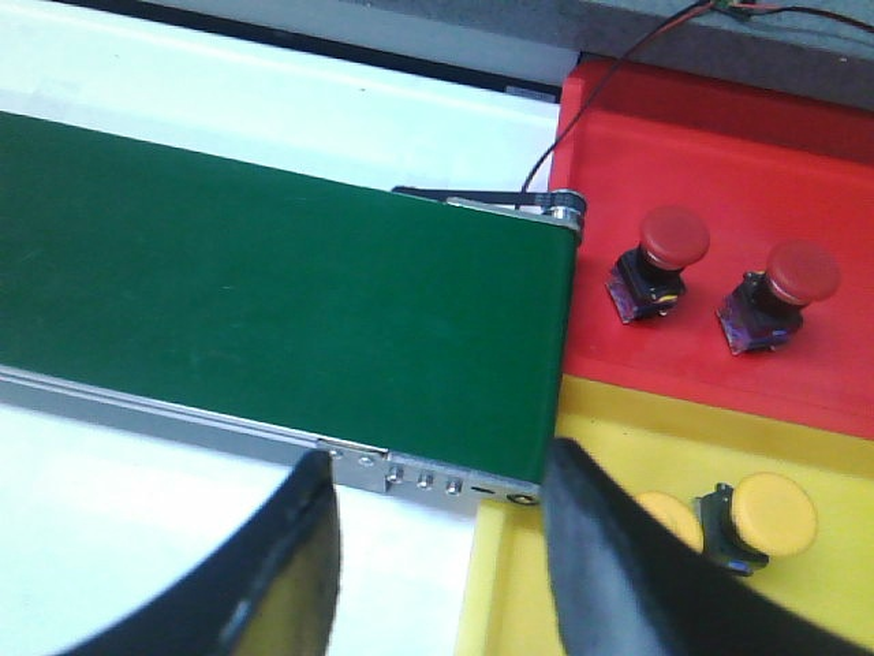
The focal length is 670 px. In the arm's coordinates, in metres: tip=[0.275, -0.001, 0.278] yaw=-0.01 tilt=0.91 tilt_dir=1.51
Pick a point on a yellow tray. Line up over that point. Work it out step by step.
Yellow tray: pixel (675, 447)
Spot straight below the gripper: (411, 652)
Gap right in the picture ≈ 0.153 m
Gap up in the picture ≈ 0.106 m
Picture right, in the arm's axes = (cos(yaw), sin(yaw)) = (cos(-0.01), sin(-0.01)) = (1.000, -0.010)
Picture up, in the arm's axes = (-sin(yaw), cos(yaw)) = (0.010, 1.000)
Move = gap right · picture right + gap up · picture up = 0.153 · (1.000, -0.010) + 0.106 · (0.010, 1.000) = (0.154, 0.104) m
Target = tip + move = (0.275, -0.001) + (0.154, 0.104) = (0.429, 0.103) m
Length of the move = √(0.154² + 0.104²) = 0.186 m
Lined up before the move (within 0.02 m)? 0.186 ≥ 0.02, so no
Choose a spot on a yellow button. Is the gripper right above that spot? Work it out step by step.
Yellow button: pixel (772, 511)
Spot straight below the gripper: (411, 652)
Gap right in the picture ≈ 0.161 m
Gap up in the picture ≈ 0.050 m
Picture right, in the arm's axes = (cos(yaw), sin(yaw)) = (cos(-0.01), sin(-0.01)) = (1.000, -0.010)
Picture up, in the arm's axes = (-sin(yaw), cos(yaw)) = (0.010, 1.000)
Move = gap right · picture right + gap up · picture up = 0.161 · (1.000, -0.010) + 0.050 · (0.010, 1.000) = (0.162, 0.048) m
Target = tip + move = (0.275, -0.001) + (0.162, 0.048) = (0.437, 0.047) m
Length of the move = √(0.162² + 0.048²) = 0.169 m
Lined up (within 0.02 m)? 0.169 ≥ 0.02, so no
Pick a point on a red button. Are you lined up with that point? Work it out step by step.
Red button: pixel (675, 235)
Spot straight below the gripper: (411, 652)
Gap right in the picture ≈ 0.142 m
Gap up in the picture ≈ 0.197 m
Picture right, in the arm's axes = (cos(yaw), sin(yaw)) = (cos(-0.01), sin(-0.01)) = (1.000, -0.010)
Picture up, in the arm's axes = (-sin(yaw), cos(yaw)) = (0.010, 1.000)
Move = gap right · picture right + gap up · picture up = 0.142 · (1.000, -0.010) + 0.197 · (0.010, 1.000) = (0.144, 0.196) m
Target = tip + move = (0.275, -0.001) + (0.144, 0.196) = (0.419, 0.195) m
Length of the move = √(0.144² + 0.196²) = 0.243 m
Lined up (within 0.02 m)? 0.243 ≥ 0.02, so no
